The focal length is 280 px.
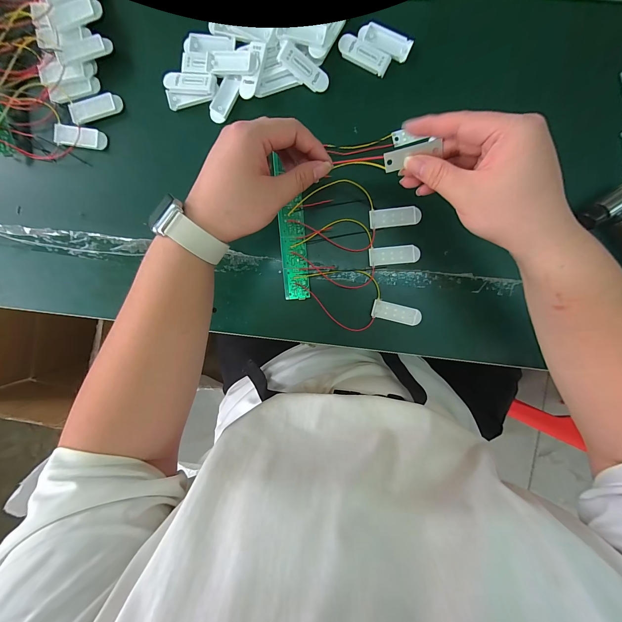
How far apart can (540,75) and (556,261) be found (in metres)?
0.246

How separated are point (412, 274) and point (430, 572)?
260 millimetres

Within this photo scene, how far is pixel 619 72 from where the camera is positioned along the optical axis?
29.8 cm

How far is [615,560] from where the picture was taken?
0.661 ft

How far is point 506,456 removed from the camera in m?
1.188

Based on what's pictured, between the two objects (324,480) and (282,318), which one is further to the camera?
(282,318)

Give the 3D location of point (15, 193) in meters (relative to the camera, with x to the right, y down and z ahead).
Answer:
(-0.360, -0.143, 0.343)

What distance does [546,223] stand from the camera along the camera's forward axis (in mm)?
193

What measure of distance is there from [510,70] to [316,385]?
400mm

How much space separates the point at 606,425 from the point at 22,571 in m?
0.429

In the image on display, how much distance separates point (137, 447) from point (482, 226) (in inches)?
12.82

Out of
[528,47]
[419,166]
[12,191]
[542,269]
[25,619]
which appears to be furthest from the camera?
[12,191]

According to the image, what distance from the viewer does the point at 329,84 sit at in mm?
311

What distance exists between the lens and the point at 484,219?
0.215m

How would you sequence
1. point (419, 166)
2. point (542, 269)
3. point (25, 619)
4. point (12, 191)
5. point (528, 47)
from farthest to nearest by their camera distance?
point (12, 191)
point (528, 47)
point (419, 166)
point (542, 269)
point (25, 619)

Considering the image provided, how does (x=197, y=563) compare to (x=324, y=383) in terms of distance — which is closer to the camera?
(x=197, y=563)

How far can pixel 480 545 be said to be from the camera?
0.179 m

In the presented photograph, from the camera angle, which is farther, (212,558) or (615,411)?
(615,411)

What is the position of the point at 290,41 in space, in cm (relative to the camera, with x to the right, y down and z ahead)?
(-2.1, -28.4, 29.7)

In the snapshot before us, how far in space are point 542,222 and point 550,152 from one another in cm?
4.8

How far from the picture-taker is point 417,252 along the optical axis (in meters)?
0.322

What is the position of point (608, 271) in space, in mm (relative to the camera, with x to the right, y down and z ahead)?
(218, -29, 206)

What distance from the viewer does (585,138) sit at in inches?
11.92
